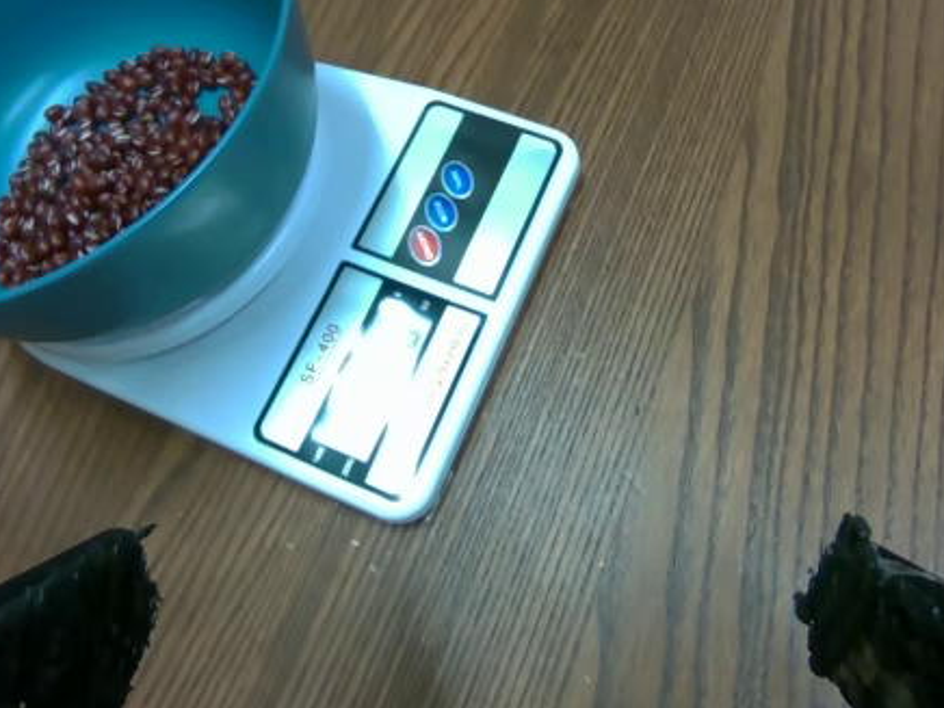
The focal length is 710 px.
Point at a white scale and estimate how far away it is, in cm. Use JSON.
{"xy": [323, 366], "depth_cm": 23.6}
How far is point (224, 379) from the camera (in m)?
0.238
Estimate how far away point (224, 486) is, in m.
0.247
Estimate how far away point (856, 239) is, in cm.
24.7
